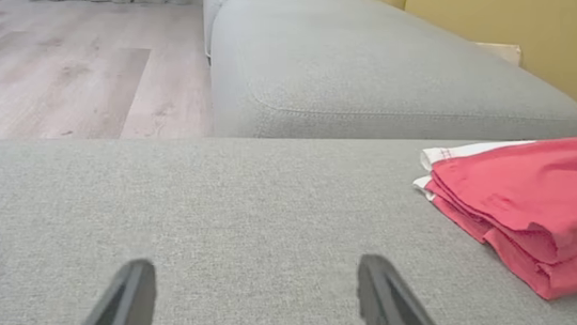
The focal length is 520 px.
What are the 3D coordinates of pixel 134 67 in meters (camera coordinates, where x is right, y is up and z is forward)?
(-0.642, 0.391, 2.190)

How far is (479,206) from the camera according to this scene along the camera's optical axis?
357mm

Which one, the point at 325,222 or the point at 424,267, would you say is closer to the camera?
the point at 424,267

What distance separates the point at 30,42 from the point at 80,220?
2475 millimetres

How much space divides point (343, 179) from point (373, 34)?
0.723 metres

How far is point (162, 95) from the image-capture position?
1.872 m

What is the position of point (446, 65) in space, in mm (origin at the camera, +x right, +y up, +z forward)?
(261, 159, 912)

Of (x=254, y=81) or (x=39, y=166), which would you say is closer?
(x=39, y=166)

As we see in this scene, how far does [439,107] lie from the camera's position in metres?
0.786

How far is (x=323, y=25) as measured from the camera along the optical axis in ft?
3.761

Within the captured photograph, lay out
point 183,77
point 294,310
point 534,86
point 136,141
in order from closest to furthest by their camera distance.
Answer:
point 294,310
point 136,141
point 534,86
point 183,77

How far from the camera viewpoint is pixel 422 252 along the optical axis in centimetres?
33.2

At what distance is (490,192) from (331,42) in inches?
26.60

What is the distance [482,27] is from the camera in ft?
4.269

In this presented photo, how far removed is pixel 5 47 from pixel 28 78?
1.891 feet

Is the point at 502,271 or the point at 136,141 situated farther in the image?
the point at 136,141

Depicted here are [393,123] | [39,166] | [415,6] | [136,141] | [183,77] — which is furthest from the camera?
[183,77]

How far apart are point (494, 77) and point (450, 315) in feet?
2.307

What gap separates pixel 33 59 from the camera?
2.195m

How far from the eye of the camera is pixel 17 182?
39.4 cm

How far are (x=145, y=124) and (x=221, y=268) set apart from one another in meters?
1.370

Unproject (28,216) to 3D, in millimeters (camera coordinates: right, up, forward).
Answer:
(-179, -36, 345)

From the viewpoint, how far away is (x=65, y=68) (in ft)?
6.827
